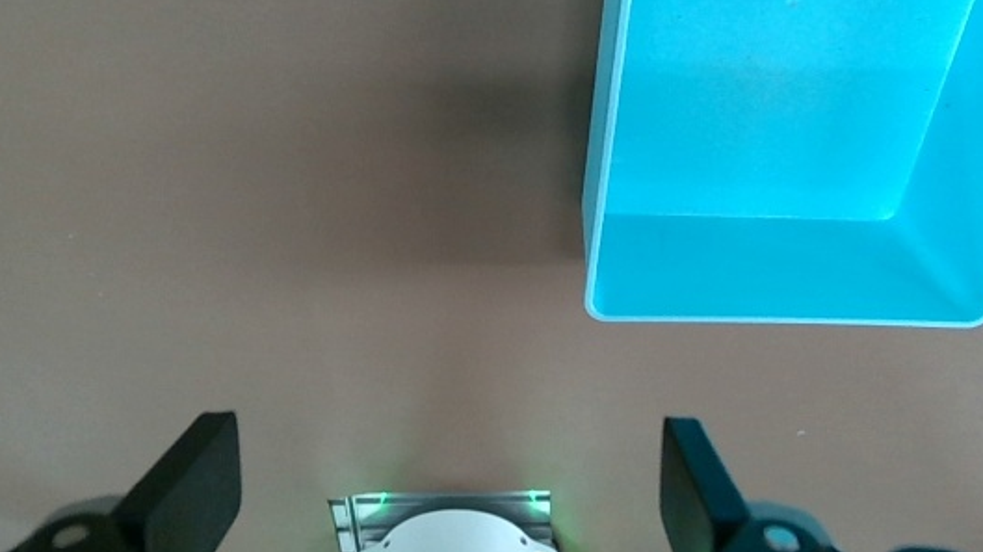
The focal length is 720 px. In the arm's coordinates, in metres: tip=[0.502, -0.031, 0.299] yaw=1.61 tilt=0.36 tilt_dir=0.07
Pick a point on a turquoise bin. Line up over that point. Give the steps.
Turquoise bin: at (844, 86)
Where the gripper would land: (473, 42)
Error right in the image ≈ 0.231 m
Error up in the image ≈ -0.031 m
Image right, in the arm's axes = (cos(yaw), sin(yaw)) = (cos(1.61), sin(1.61)) = (-0.039, 0.999)
Image up, in the arm's axes = (-sin(yaw), cos(yaw)) = (-0.999, -0.039)
Move = error right × image right + error up × image up = 0.231 × (-0.039, 0.999) + (-0.031) × (-0.999, -0.039) = (0.022, 0.232) m
Target = tip + move = (0.502, -0.031) + (0.022, 0.232) = (0.524, 0.201) m
Length of the move = √(0.022² + 0.232²) = 0.233 m
Lined up to begin with (within 0.02 m)? 0.233 ≥ 0.02, so no
